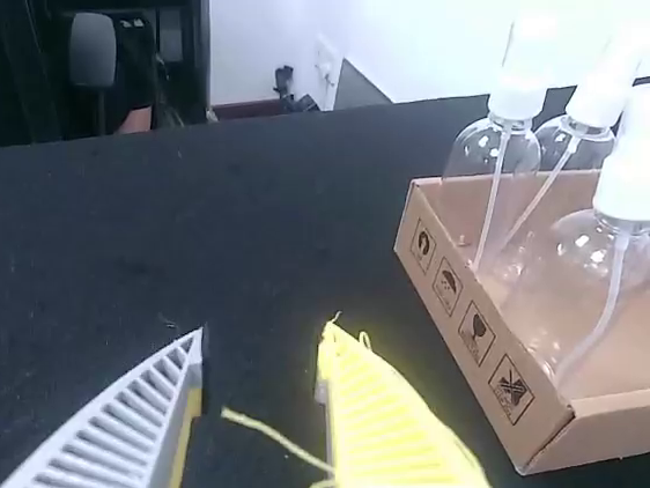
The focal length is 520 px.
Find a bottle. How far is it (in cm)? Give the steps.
Location: (496, 147)
Edge pixels: (469, 126), (539, 154)
Apparent size = sqrt((539 - 469)^2 + (154 - 126)^2) = 75 px
True size: about 3.1 cm
Depth = focal length * true size / apparent size = 520 * 3.1 / 75 = 21.5 cm
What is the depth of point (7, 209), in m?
0.311
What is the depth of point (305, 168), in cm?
36.2
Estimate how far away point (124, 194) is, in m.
0.328
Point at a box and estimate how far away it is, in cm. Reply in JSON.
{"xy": [548, 433], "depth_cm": 18.7}
